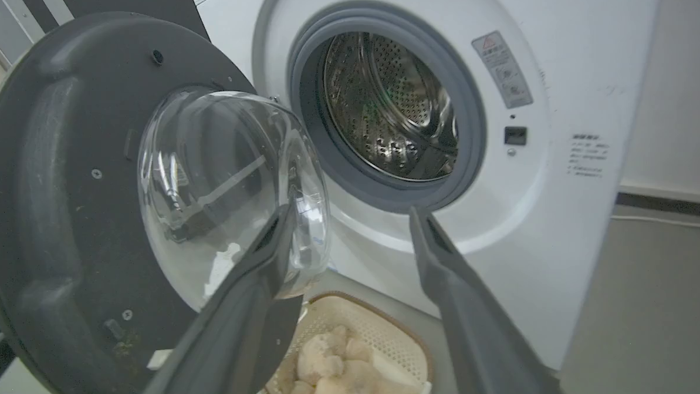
Prompt: 20 centimeters — is point (x=548, y=275) closer than that to the camera?
Response: No.

Prompt: 43 centimeters — is point (x=595, y=26) closer than that to the camera?
Response: Yes.

Prompt: 34 centimeters — is point (x=62, y=136) closer than that to the camera?
Response: Yes.

Prompt: 11 centimeters — is point (x=154, y=161) closer than that to the camera?
Response: No.

Prompt: 39 centimeters — is point (x=88, y=67) closer than that to the camera?
Response: Yes.

